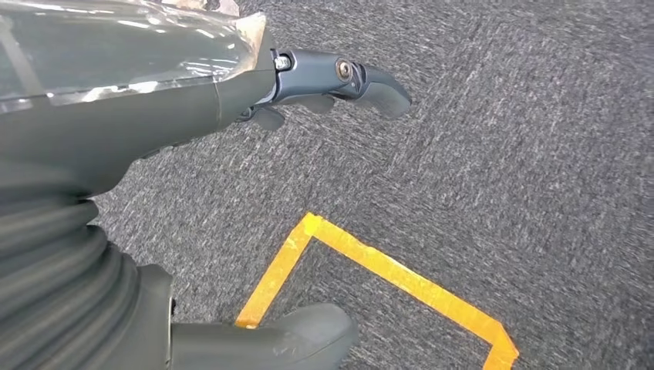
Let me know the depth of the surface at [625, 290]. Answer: About 0.381 meters from the camera.
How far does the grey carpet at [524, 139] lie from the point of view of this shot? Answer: Maybe 0.415 meters.
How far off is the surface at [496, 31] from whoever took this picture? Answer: About 0.448 meters from the camera.
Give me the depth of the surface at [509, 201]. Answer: That's 0.403 meters.
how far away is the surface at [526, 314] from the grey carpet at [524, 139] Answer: Somewhere around 0.212 meters.
